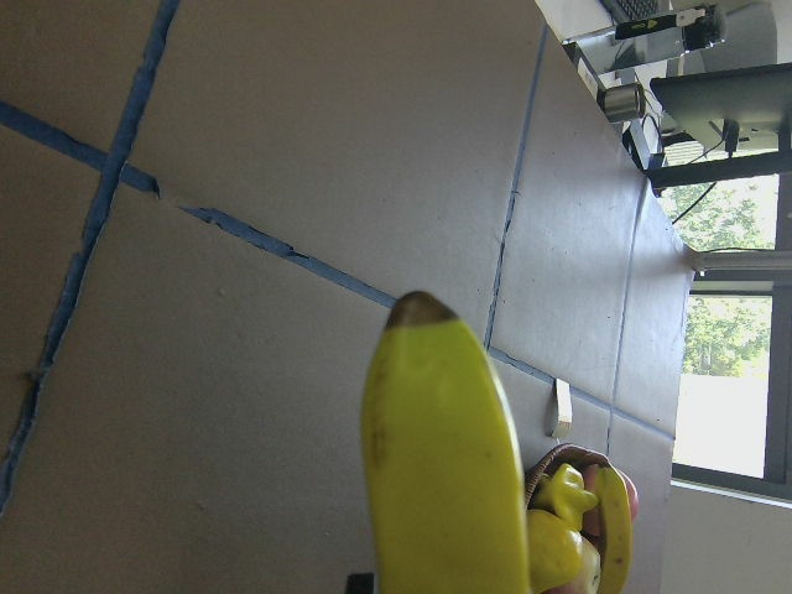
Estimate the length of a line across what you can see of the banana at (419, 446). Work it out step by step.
Physical size ~ 3.1 cm
Endpoints: (364, 450), (514, 440)
Size in pixels = sqrt((514 - 364)**2 + (450 - 440)**2) = 150 px
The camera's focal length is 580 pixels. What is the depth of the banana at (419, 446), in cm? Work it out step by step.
Depth = focal length * physical size / size in pixels = 580 * 3.1 / 150 = 12.0 cm
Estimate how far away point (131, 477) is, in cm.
30.5
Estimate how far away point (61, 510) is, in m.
0.278
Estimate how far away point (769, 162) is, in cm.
102.3
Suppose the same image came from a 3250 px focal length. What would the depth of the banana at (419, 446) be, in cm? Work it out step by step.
Depth = focal length * physical size / size in pixels = 3250 * 3.1 / 150 = 67.2 cm
